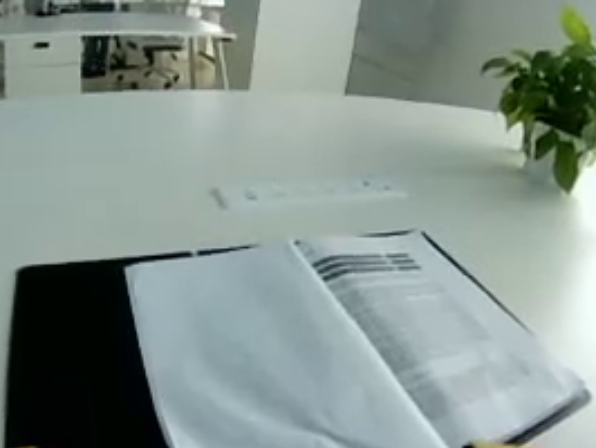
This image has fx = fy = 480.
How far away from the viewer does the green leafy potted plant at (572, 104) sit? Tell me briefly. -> From the lens, the green leafy potted plant at (572, 104) is about 80.2 cm away.
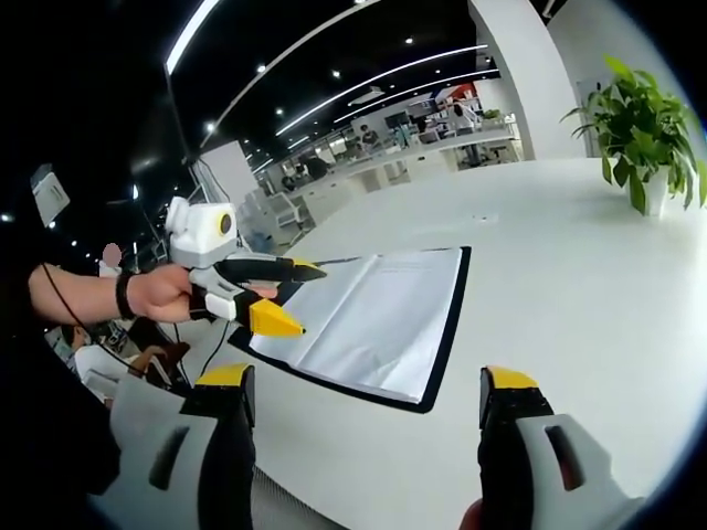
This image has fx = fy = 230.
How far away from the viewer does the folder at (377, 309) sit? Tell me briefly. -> From the lens, the folder at (377, 309) is about 35.9 cm away.
